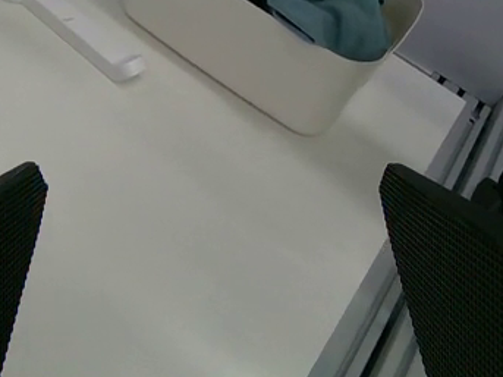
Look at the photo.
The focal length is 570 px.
How far forward is the white bin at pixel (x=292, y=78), measured from the fingertips along where the gripper points? Measure in m.
=> Approximately 0.274 meters.
Side of the white bin with respect to the end effector: left or right?
=> My answer: right.
